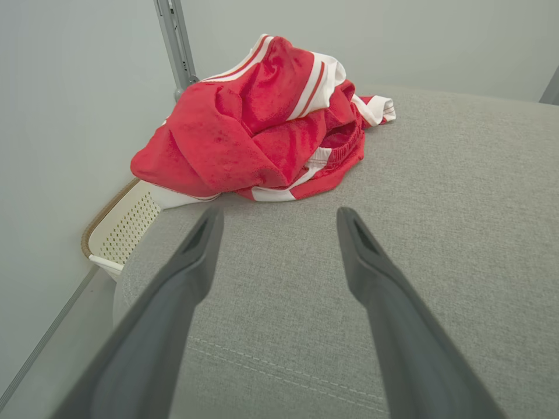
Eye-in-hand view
depth to the spot at pixel [230, 186]:
10.1 inches.
lens-to-spot at pixel [420, 96] distance:
17.7 inches.
larger camera distance the spot at pixel [467, 67] or the spot at pixel [60, 368]:
The spot at pixel [467, 67].
the spot at pixel [546, 395] camera depth:
7.3 inches.
